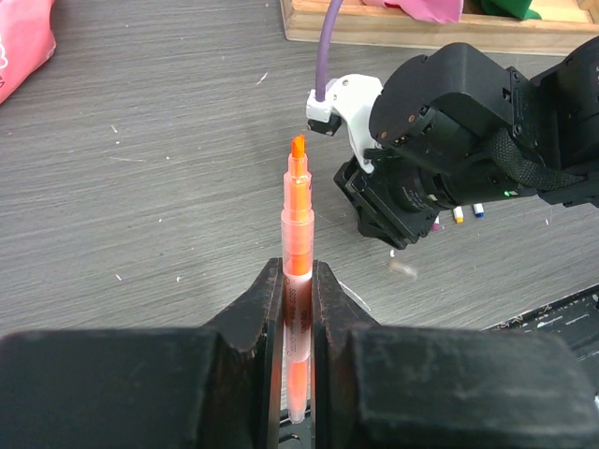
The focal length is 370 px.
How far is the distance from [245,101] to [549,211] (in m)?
0.429

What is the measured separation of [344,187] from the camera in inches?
12.54

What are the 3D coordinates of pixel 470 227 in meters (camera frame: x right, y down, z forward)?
(0.214, 0.002, 0.458)

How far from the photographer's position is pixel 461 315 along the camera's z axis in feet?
1.380

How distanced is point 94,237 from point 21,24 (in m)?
0.217

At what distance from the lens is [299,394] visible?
0.163 m

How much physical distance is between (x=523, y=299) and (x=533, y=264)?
5.1 centimetres

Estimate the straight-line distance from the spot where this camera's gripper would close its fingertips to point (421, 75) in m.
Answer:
0.135

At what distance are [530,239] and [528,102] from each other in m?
0.320

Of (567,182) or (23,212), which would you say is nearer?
(567,182)

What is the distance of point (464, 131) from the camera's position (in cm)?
20.6

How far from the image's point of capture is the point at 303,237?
0.371 feet

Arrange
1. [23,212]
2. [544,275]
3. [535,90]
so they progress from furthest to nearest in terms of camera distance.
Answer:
[544,275]
[23,212]
[535,90]

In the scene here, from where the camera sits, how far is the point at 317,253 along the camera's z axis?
16.04 inches

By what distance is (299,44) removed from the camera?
49.0 cm

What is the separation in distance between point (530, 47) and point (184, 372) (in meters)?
0.707

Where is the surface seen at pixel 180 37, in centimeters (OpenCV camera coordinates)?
(-15.0, -23.6, 45.5)

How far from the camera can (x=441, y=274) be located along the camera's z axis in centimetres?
43.1

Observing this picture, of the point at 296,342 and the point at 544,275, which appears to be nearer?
the point at 296,342

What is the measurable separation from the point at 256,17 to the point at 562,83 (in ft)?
1.316

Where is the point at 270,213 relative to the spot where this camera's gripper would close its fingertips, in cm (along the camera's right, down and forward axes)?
(-3.1, -3.1, 26.0)

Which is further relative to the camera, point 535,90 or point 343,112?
point 343,112

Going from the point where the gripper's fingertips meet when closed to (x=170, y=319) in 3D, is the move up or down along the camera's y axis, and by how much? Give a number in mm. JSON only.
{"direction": "down", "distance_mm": 74}

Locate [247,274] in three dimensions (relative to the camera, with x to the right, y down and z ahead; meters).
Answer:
(-0.055, 0.051, 0.385)

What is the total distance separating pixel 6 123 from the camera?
37.9 cm

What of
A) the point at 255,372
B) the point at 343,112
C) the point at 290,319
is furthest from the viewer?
the point at 343,112

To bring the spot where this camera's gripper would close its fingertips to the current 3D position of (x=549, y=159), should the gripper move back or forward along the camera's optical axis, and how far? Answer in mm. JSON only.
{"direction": "forward", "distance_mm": 58}
